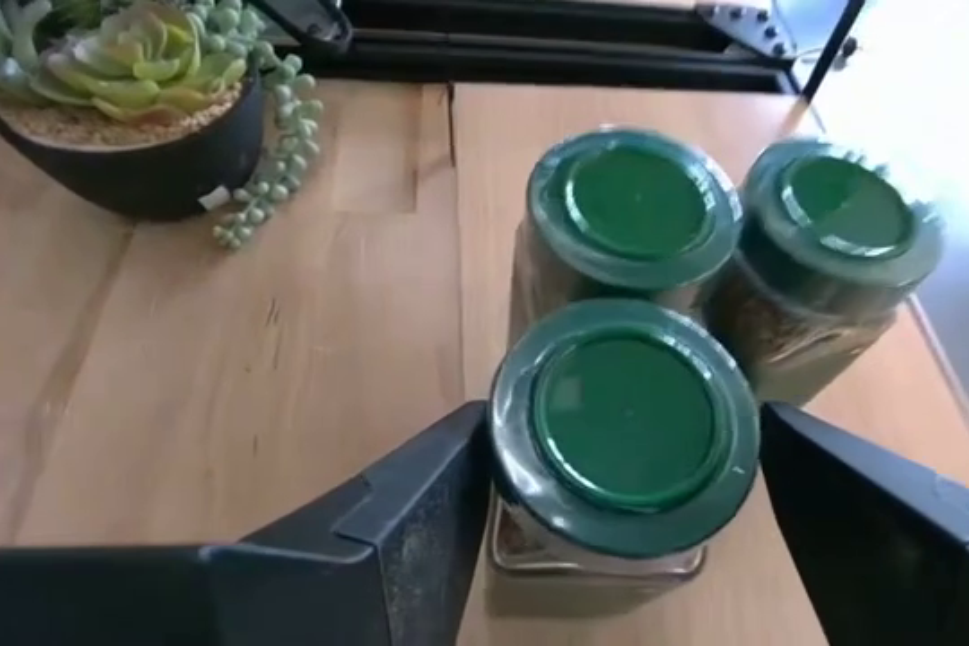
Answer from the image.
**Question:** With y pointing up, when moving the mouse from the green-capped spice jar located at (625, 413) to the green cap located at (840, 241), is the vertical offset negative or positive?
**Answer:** positive

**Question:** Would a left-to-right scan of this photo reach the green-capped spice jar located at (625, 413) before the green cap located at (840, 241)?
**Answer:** yes

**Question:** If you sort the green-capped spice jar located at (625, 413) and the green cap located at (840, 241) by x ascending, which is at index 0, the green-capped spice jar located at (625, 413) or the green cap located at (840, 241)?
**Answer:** the green-capped spice jar

